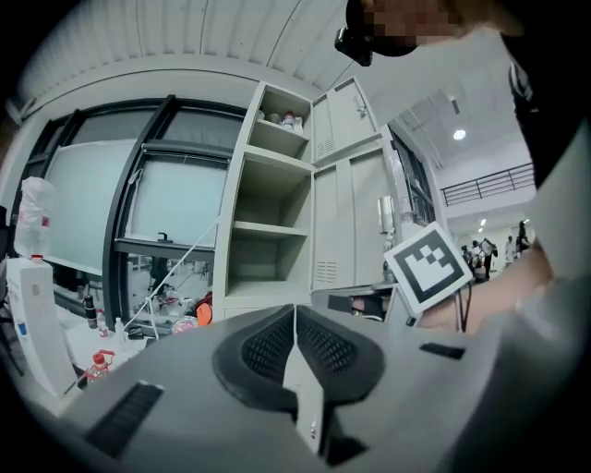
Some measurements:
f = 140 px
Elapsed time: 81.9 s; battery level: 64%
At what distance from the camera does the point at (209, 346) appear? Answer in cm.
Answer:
4.8 centimetres
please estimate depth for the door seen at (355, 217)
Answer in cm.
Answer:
36.1 centimetres
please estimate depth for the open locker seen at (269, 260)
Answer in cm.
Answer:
78.2 centimetres
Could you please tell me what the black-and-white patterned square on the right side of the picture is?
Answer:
It is a square marker with a black-and-white blocky pattern, like a fiducial tag.
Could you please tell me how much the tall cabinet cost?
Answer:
I can't tell its price from the photo.
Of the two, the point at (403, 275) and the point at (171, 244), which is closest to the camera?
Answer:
the point at (403, 275)
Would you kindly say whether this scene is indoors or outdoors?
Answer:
Indoors
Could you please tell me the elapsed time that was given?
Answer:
81.9 s
